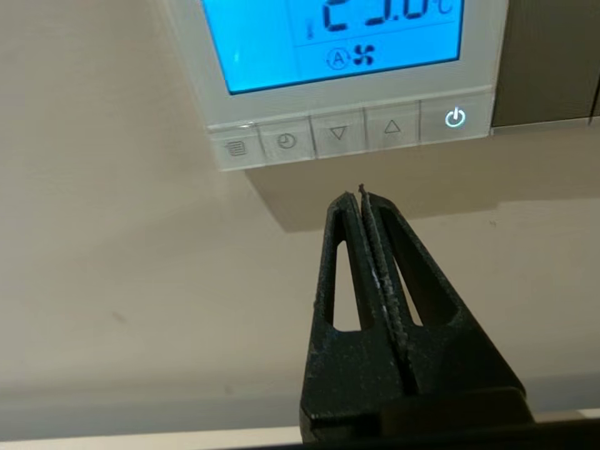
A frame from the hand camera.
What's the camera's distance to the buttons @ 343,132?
The estimated depth of the buttons @ 343,132 from the camera is 0.119 meters.

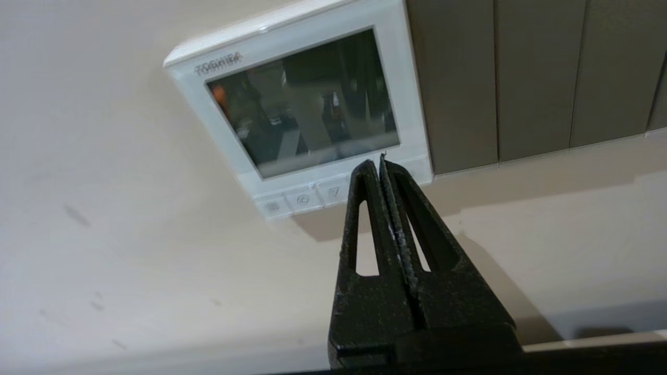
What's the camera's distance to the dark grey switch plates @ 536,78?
The estimated depth of the dark grey switch plates @ 536,78 from the camera is 0.120 meters.

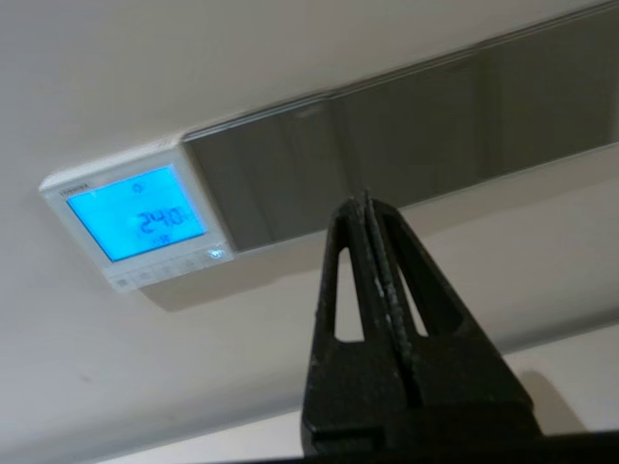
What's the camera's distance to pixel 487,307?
The estimated depth of pixel 487,307 from the camera is 0.348 meters.

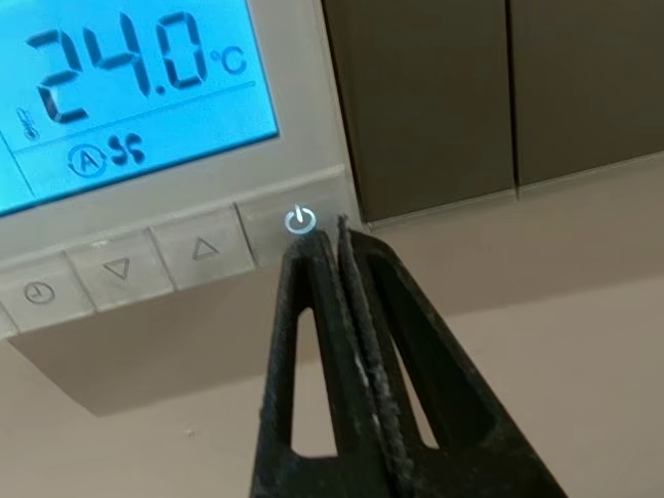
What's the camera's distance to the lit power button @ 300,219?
The estimated depth of the lit power button @ 300,219 from the camera is 0.117 meters.

